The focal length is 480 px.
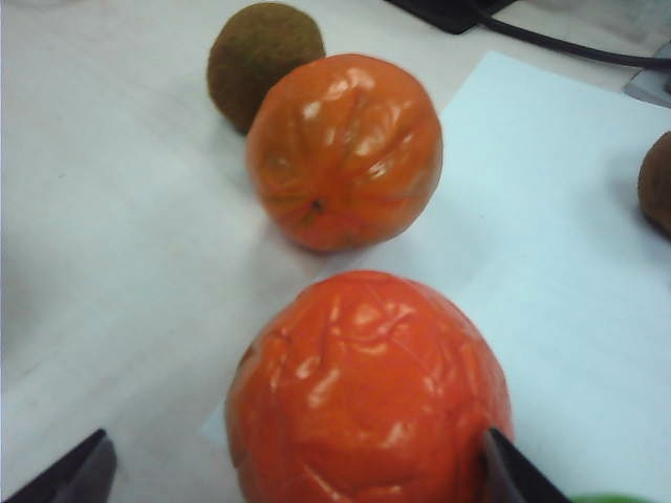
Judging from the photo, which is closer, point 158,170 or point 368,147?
point 368,147

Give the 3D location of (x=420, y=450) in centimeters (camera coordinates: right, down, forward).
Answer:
(1.5, 3.8, 9.1)

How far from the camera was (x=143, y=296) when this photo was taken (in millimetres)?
191

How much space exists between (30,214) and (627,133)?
32.1 cm

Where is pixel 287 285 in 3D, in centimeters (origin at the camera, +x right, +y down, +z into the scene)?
(-2.3, 1.5, 20.1)

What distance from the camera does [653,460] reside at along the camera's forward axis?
0.17 meters

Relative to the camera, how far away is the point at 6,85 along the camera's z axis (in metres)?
0.26

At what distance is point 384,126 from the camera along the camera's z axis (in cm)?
16.0

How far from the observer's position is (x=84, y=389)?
0.17 meters

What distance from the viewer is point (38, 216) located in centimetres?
20.8

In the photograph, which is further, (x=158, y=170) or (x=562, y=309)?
(x=158, y=170)

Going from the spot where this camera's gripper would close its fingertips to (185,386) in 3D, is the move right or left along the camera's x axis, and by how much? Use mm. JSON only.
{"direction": "left", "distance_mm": 47}

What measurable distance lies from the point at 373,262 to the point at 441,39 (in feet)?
0.65

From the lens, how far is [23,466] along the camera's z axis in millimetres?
151

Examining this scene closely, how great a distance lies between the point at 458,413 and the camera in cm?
9.8

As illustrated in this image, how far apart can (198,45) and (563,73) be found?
238mm

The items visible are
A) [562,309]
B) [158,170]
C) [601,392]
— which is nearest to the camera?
[601,392]

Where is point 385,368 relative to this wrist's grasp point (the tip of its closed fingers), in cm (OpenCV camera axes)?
(1.8, -1.2, 0.4)

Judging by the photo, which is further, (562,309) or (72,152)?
(72,152)

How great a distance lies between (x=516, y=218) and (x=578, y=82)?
0.462 feet

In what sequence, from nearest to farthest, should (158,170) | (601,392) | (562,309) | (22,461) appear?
(22,461)
(601,392)
(562,309)
(158,170)

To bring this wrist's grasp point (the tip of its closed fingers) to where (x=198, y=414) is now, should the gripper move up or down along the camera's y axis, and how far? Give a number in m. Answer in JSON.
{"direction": "down", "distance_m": 0.020}

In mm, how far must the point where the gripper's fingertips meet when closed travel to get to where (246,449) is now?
15

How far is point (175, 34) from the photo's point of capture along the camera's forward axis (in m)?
0.30

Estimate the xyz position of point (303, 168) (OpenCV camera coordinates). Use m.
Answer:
(-0.013, -0.028, 0.162)

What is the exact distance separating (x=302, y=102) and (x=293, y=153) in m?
0.02

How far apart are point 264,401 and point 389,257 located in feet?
0.40
